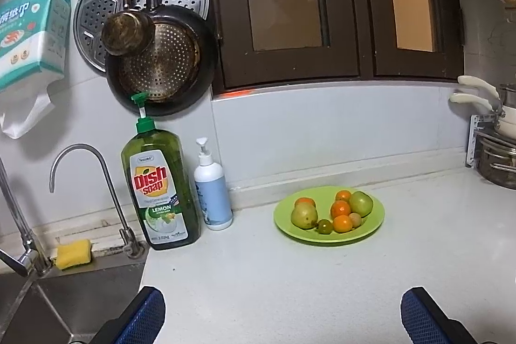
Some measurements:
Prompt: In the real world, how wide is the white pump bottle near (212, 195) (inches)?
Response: 2 inches

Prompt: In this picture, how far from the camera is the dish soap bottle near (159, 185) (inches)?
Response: 18 inches

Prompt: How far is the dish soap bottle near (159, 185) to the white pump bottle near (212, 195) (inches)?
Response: 4 inches

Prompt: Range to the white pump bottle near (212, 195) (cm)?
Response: 53 centimetres

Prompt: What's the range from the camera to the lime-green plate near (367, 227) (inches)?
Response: 20 inches

